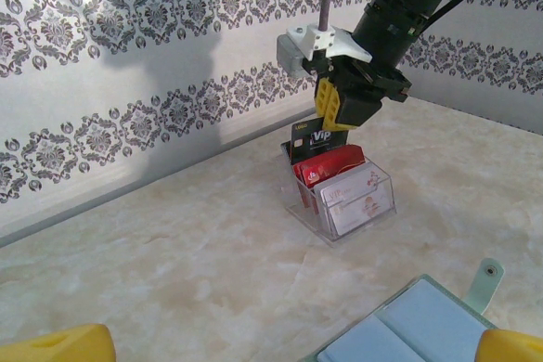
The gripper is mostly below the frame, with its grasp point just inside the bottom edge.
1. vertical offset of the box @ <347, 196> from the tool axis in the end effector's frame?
down by 9.4 centimetres
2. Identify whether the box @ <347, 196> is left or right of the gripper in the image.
right
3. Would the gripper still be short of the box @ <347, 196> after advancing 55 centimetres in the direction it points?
no
